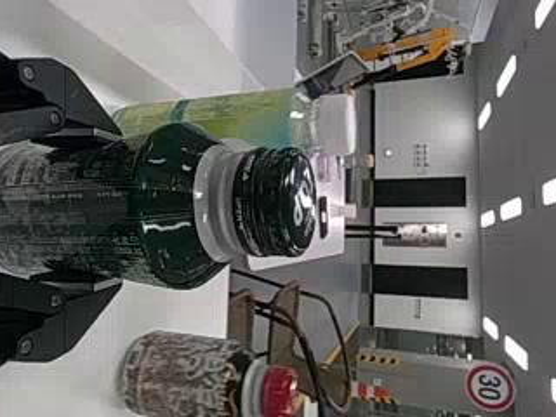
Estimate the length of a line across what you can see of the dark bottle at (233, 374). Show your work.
Physical span ≈ 13.6 cm
Opposite edges: (120, 374), (296, 374)
Span in pixels = 296 − 120 = 176 px
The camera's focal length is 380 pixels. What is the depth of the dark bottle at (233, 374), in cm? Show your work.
Distance from the camera = focal length × physical span ÷ span in pixels = 380 × 13.6 ÷ 176 = 29.4 cm
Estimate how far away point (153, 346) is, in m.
0.301
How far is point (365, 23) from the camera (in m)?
4.831
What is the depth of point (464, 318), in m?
8.665
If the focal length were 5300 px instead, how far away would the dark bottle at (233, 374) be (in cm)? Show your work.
Distance from the camera = focal length × physical span ÷ span in pixels = 5300 × 13.6 ÷ 176 = 409.5 cm
